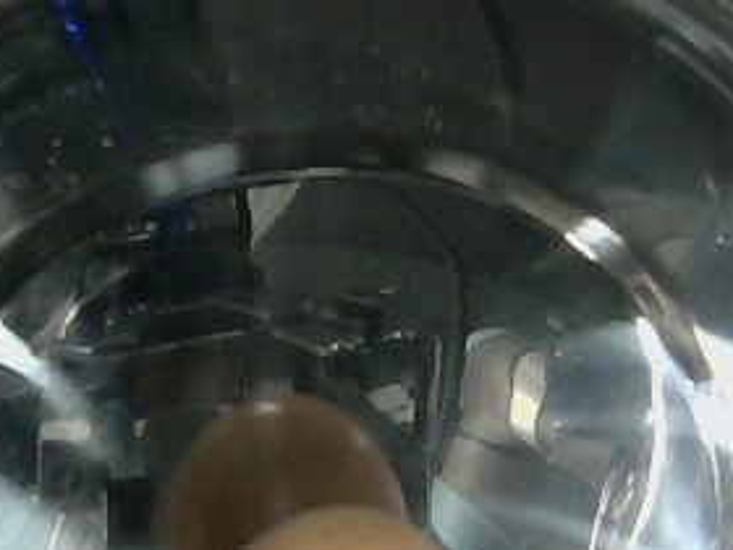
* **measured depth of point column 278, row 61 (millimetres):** 163
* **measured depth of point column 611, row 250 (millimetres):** 185
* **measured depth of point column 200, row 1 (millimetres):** 155
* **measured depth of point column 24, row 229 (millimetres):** 164
